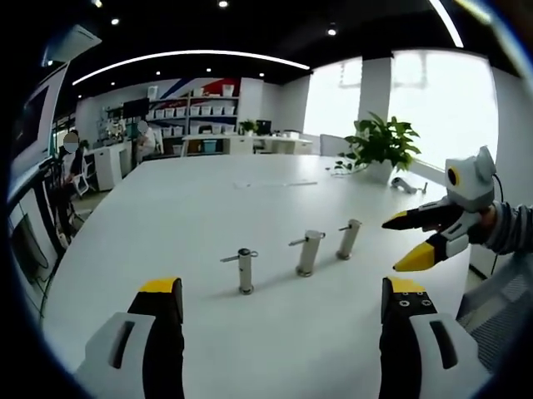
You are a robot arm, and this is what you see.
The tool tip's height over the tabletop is 77mm.
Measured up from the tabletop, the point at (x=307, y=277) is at 0mm.
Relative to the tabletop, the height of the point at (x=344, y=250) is 16mm.
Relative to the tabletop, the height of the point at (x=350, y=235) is 44mm.
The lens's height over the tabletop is 177mm.
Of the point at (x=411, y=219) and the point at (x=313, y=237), the point at (x=313, y=237) is lower.
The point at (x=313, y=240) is 61mm above the tabletop.
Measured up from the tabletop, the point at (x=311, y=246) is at 52mm.
